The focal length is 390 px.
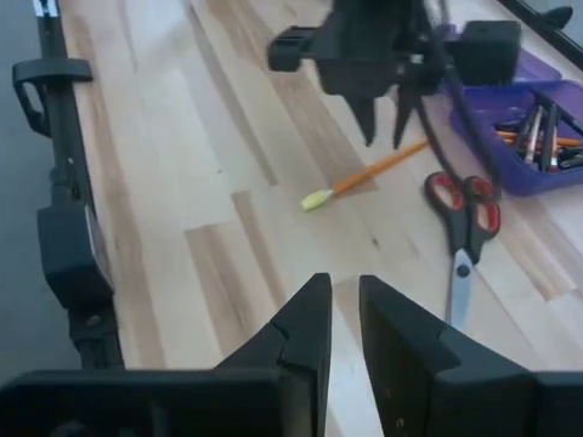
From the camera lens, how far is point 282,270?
0.959ft

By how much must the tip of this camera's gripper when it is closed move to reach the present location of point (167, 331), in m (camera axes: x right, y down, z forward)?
(-0.094, 0.052, 0.142)

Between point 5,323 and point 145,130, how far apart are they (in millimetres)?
939

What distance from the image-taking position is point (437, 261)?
325 millimetres

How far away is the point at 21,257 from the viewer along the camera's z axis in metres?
1.113

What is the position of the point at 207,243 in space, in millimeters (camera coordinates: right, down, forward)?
(-62, 18, 294)

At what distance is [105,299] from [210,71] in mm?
270

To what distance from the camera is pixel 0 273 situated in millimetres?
1078

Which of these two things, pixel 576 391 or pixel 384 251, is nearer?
pixel 576 391

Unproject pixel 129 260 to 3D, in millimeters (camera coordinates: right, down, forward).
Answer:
(-111, 29, 275)

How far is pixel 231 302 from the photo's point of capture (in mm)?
269

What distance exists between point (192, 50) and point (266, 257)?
26.9 centimetres

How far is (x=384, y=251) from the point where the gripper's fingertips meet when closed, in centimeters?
22.1

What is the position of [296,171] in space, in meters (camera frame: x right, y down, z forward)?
(0.005, -0.042, 0.356)

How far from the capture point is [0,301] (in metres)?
1.035

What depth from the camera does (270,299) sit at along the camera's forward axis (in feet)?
0.908

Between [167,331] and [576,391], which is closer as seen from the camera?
[576,391]

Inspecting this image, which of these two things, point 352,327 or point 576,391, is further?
point 352,327

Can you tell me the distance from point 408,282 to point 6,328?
3.531 ft

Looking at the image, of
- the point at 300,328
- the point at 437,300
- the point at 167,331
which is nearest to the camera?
the point at 300,328

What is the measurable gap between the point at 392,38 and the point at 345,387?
21.6 cm

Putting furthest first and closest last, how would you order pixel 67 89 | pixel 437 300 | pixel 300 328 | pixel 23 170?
pixel 23 170
pixel 67 89
pixel 437 300
pixel 300 328

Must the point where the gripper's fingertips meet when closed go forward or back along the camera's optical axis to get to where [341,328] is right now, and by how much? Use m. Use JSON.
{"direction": "forward", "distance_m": 0.165}

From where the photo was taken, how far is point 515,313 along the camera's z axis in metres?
0.308

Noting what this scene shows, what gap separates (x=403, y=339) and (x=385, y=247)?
0.856 ft

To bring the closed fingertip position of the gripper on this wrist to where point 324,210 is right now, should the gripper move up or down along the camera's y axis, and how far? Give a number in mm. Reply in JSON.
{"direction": "up", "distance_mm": 26}

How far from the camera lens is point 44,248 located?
0.212 metres
